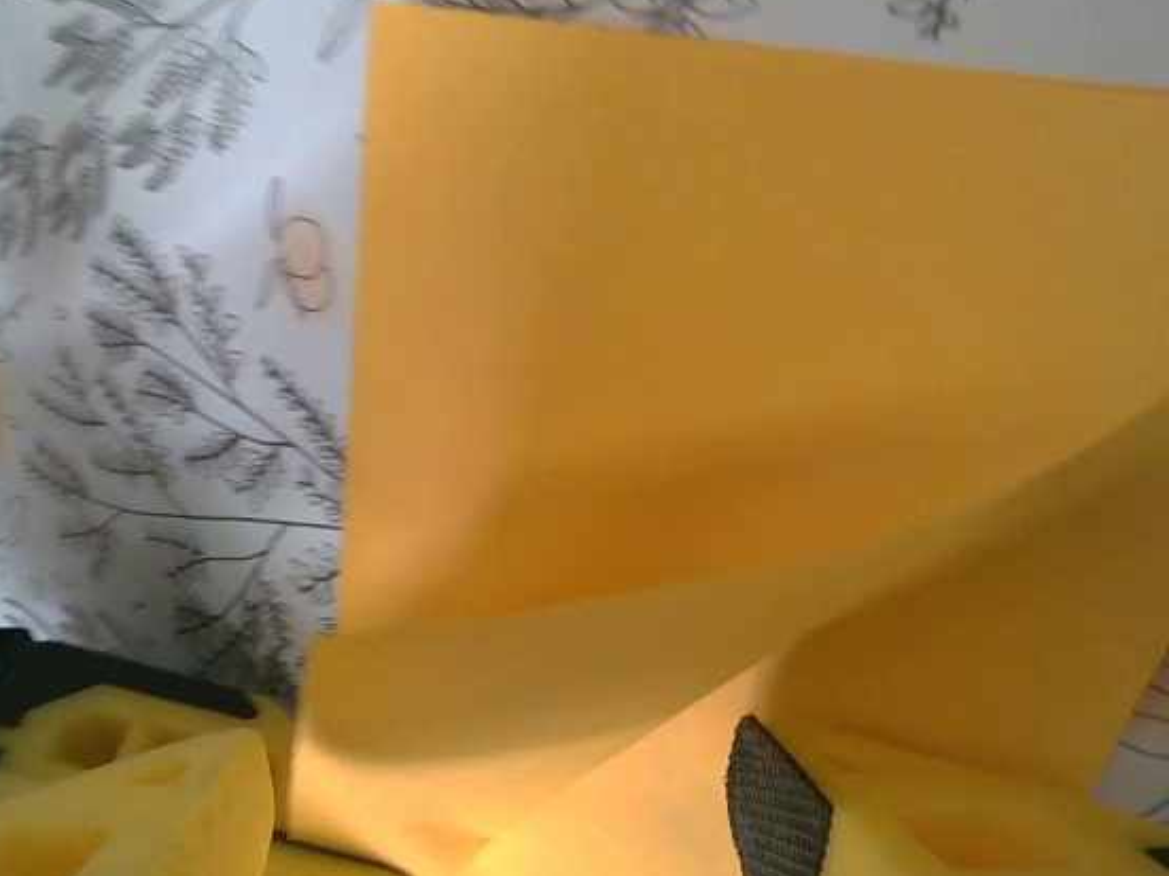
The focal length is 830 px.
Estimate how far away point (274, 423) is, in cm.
13.1
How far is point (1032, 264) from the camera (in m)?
0.066
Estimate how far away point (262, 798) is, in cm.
9.0
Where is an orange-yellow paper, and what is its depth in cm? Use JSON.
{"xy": [733, 325], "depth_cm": 7.7}
